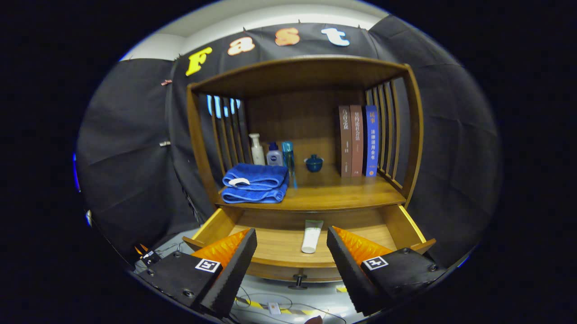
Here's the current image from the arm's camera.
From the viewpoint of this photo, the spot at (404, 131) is 69.1 cm away.
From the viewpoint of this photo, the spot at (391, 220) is 32.2 cm away.
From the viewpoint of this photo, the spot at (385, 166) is 44.0 cm away.
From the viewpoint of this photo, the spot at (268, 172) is 42.9 cm away.
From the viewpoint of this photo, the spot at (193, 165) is 108.3 cm away.
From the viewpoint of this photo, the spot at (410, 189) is 27.6 cm away.
